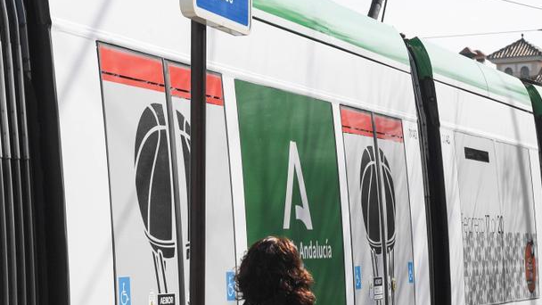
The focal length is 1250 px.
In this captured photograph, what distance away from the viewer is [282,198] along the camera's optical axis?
22.9 feet

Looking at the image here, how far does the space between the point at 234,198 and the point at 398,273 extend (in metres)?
2.79

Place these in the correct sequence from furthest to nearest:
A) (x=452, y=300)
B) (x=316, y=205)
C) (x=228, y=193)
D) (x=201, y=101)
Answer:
(x=452, y=300) > (x=316, y=205) > (x=228, y=193) > (x=201, y=101)

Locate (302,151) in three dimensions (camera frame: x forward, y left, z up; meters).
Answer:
(7.34, -0.18, 0.01)

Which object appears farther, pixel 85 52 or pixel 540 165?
pixel 540 165

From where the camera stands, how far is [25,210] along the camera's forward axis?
4.66 m

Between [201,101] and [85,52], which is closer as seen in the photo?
[201,101]

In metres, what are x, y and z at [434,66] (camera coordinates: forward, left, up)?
(10.12, -1.30, 0.69)

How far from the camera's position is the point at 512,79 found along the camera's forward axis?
1249cm

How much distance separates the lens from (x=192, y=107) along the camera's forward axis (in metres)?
3.91

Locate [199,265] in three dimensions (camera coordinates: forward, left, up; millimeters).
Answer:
(3958, 227, -358)

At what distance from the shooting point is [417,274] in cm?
932

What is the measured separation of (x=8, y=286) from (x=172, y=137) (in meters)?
1.43

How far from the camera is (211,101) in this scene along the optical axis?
6.29 meters

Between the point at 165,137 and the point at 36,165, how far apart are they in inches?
38.7

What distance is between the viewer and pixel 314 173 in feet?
24.5

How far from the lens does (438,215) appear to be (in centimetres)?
993

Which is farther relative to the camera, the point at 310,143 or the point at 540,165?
the point at 540,165

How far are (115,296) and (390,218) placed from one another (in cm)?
403

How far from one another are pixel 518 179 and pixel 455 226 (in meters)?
2.11

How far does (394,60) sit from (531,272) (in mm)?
3818

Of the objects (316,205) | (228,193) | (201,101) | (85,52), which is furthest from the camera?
(316,205)

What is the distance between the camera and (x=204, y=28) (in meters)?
4.10
